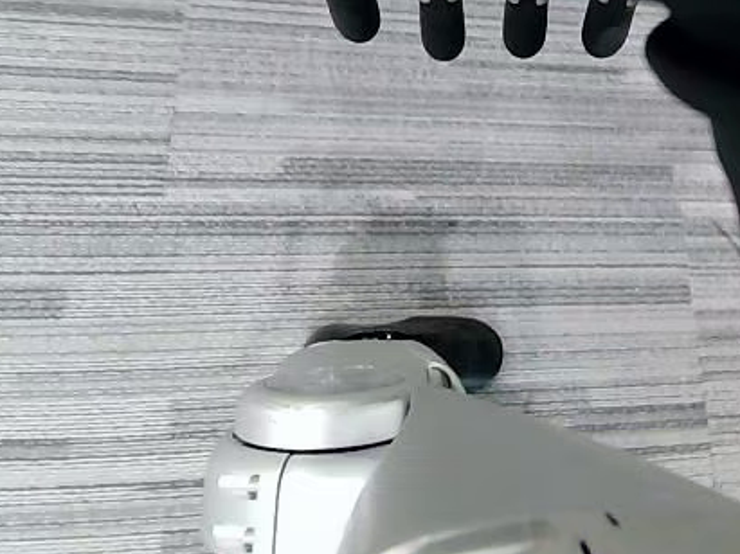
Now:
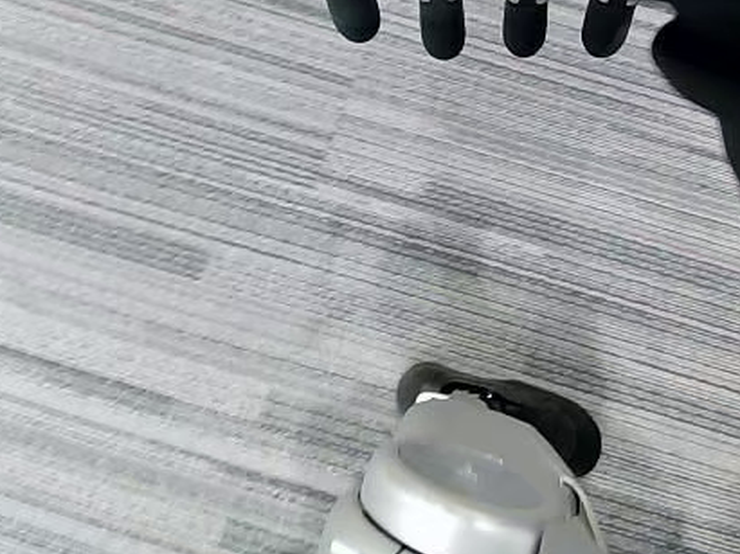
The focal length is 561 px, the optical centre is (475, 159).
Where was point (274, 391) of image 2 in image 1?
[176, 400]
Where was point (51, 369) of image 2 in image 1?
out of view
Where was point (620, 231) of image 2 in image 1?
[479, 157]
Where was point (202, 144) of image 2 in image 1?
[26, 181]
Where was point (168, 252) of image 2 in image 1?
[20, 300]
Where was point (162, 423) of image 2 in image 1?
[67, 465]
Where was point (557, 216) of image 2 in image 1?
[418, 159]
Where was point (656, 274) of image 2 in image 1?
[519, 187]
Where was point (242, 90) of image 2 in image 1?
[55, 113]
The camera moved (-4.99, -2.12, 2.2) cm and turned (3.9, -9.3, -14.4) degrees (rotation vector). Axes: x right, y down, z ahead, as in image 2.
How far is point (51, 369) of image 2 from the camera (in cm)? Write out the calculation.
Match in image 1: out of view, so can't triangulate
Depth ≈ 50.1 cm
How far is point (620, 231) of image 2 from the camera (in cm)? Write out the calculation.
Match in image 1: (479, 157)
Lens distortion: small
Corrected for the turn = (479, 157) rotated by (-3.9, 9.3, 14.4) degrees = (566, 208)
Parallax in x = 566 − 620 = -54 px
Pixels from centre = 566 − 475 = 91 px
Depth = (focal length × move right − pixels from centre × move ahead) ÷ parallax = (561 × (-4.99) − 91 × 2.2) ÷ (-54) = (-2799.39 − 200.2) ÷ (-54) = -2999.59 ÷ (-54) = 55.5 cm
